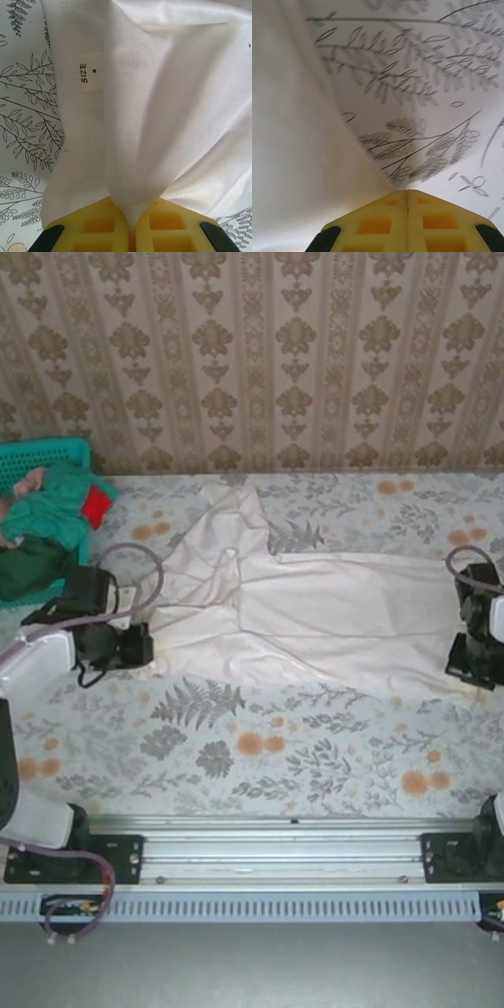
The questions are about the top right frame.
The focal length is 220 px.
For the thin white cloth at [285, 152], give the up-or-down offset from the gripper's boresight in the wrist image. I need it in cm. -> Up by 2.2 cm.
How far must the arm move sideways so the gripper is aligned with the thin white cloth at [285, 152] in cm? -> Left by 4.9 cm.
